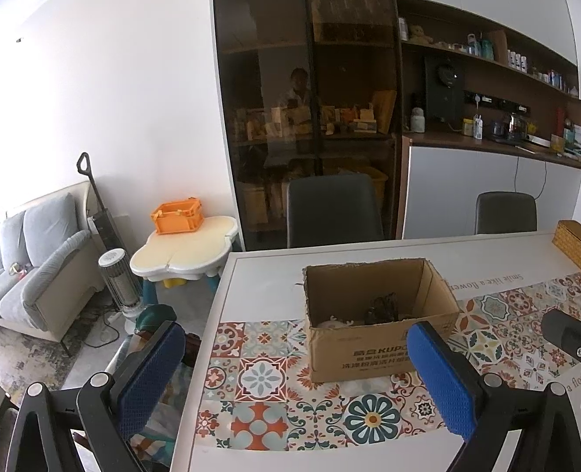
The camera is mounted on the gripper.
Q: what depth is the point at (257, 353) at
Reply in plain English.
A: The depth is 48.8 centimetres.
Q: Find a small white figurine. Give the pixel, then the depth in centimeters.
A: There isn't a small white figurine in this view.
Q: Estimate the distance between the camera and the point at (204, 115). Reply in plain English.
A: I'd estimate 145.9 centimetres.
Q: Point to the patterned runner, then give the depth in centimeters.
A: (264, 381), 43.2 centimetres
